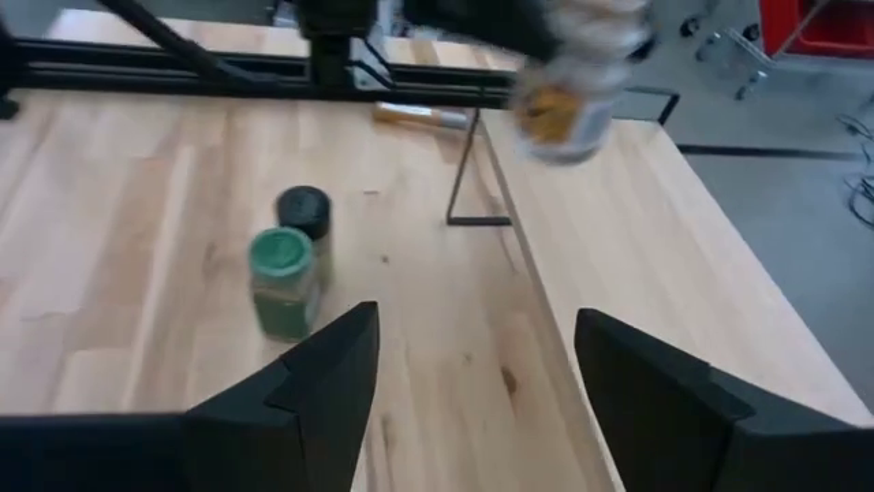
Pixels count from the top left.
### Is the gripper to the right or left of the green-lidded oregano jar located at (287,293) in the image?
right

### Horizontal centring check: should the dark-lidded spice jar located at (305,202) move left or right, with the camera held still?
right

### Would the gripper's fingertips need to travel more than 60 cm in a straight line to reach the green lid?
no

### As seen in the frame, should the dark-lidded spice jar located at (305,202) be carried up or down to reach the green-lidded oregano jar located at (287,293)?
down

